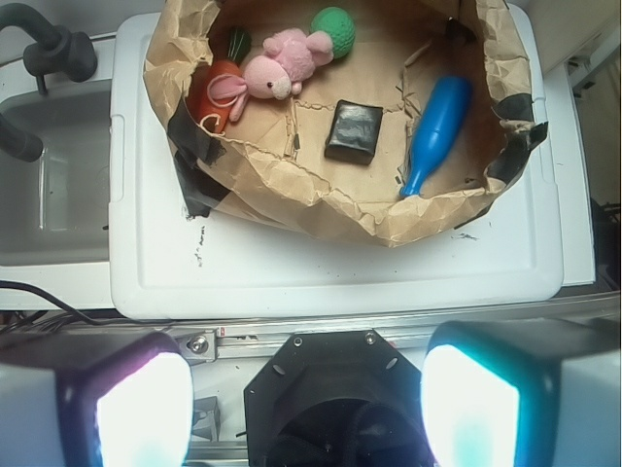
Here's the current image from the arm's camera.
the black box depth from viewpoint: 268mm
the orange carrot toy depth from viewpoint: 267mm
the black box - width: 40mm
